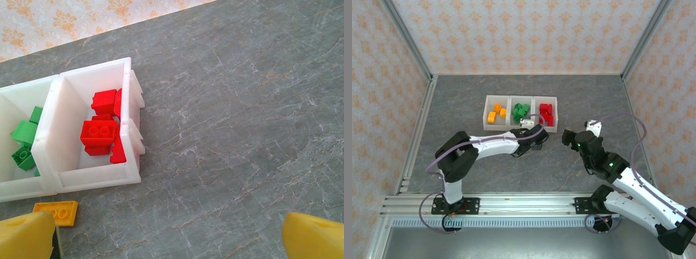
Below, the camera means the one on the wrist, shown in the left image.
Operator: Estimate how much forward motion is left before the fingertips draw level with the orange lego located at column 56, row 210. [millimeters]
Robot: 165 millimeters.
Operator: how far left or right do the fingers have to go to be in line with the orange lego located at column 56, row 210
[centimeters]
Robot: Left by 15.3 centimeters.
